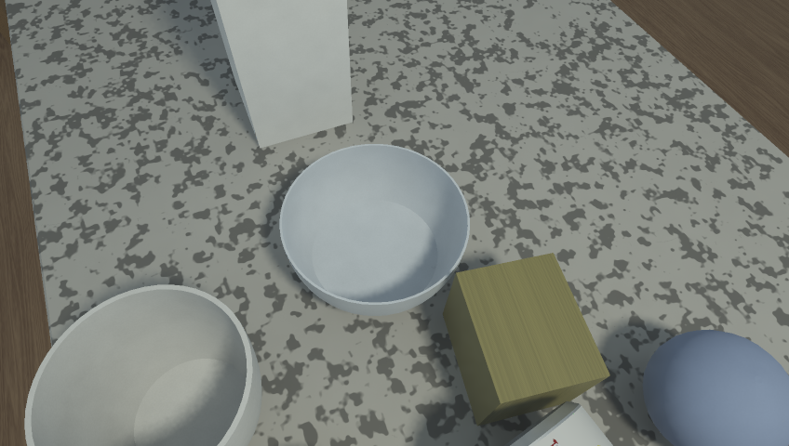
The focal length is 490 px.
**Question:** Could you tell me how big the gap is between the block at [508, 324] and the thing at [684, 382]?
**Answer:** 3.1 centimeters

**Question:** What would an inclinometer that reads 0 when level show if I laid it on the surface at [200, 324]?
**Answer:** 81°

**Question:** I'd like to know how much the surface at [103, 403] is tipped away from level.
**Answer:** 78°

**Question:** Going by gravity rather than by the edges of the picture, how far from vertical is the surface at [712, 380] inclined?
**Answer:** 54°

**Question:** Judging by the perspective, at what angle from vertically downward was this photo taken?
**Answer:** 32°

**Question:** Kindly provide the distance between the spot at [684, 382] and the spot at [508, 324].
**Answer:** 8.7 centimeters

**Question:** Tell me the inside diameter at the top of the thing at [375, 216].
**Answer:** 10.8 centimeters

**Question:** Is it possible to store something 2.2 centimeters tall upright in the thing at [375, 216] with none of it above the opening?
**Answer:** Yes

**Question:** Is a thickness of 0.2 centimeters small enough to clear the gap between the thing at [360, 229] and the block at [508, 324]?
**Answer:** Yes

